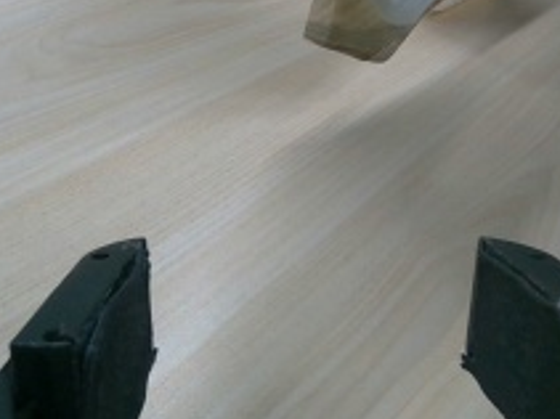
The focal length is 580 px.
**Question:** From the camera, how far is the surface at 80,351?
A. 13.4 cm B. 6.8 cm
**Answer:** B

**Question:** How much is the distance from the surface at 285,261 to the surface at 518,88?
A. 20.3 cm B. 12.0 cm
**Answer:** A

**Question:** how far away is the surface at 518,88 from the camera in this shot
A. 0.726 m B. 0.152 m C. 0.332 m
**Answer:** C

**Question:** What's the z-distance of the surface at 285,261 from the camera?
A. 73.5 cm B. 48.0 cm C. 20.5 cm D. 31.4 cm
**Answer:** C

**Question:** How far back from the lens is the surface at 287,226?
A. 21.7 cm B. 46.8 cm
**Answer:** A

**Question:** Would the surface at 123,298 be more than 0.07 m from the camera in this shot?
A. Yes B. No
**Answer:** A

